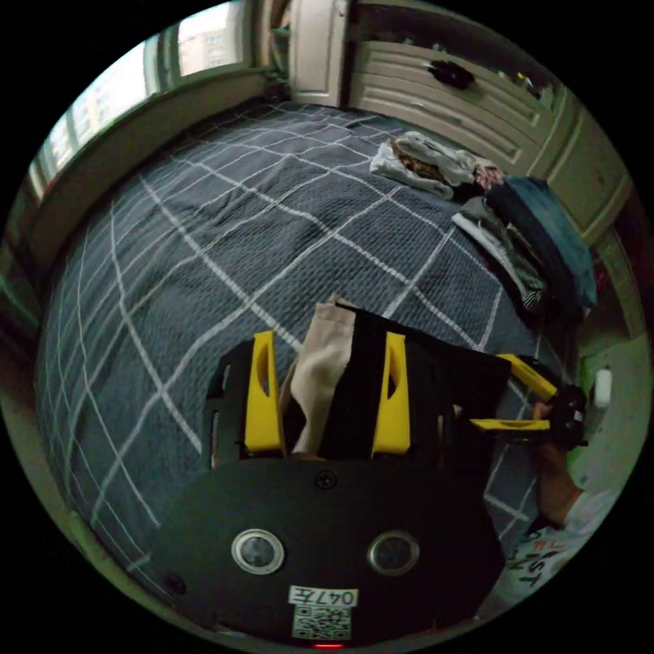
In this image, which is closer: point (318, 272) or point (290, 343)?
point (290, 343)
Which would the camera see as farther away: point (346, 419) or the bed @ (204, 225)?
bed @ (204, 225)
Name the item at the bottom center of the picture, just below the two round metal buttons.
It is a white label with a QR code on it.
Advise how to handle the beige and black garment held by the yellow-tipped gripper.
Grip it gently and fold without pulling hard.
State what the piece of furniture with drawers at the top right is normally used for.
Storing clothes and other belongings
